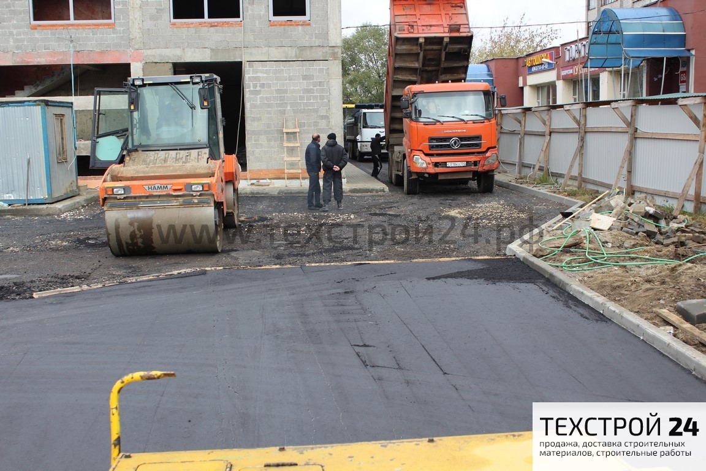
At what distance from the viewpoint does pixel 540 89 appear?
126 ft

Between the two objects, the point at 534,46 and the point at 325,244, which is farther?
the point at 534,46

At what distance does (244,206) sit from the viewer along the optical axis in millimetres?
17281

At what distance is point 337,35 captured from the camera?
21125mm

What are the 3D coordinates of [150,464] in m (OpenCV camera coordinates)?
(-0.91, 1.03, 3.12)

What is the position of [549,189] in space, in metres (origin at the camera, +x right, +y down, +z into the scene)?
(5.29, -1.25, 18.64)

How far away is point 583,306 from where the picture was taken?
764 centimetres

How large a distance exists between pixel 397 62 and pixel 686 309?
14259 millimetres

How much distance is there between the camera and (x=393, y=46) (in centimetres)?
1930

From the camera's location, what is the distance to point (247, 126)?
21.3m

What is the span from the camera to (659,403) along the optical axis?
16.6 ft

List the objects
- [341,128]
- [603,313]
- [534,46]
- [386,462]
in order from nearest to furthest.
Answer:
[386,462]
[603,313]
[341,128]
[534,46]

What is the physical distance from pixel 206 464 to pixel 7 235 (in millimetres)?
12171

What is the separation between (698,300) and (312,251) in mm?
6011

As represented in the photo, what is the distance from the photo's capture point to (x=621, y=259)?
932 centimetres

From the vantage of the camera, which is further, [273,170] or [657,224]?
[273,170]

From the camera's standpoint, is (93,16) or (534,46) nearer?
(93,16)

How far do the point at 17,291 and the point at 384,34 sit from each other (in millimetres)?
56485

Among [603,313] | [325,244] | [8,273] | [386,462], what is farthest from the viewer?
[325,244]

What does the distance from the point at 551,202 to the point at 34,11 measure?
1735cm

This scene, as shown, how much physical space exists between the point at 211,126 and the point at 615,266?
7.00 meters

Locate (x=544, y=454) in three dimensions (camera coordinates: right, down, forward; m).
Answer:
(0.95, 1.08, 3.42)

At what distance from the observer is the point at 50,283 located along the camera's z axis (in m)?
9.31
